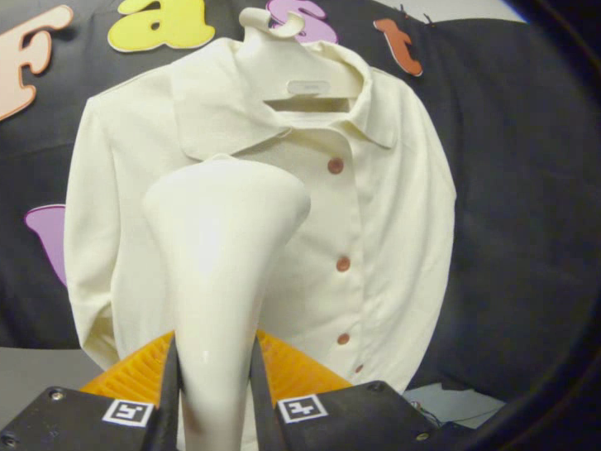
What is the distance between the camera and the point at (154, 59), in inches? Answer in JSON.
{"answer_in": 16.4}
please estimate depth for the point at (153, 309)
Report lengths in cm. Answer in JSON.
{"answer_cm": 19.3}
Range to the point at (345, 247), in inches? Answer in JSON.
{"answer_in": 9.9}
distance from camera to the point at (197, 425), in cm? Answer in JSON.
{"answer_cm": 9.1}
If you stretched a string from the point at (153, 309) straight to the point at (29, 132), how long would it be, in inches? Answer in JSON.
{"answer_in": 21.3}
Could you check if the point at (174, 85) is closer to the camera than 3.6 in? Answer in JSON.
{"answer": false}
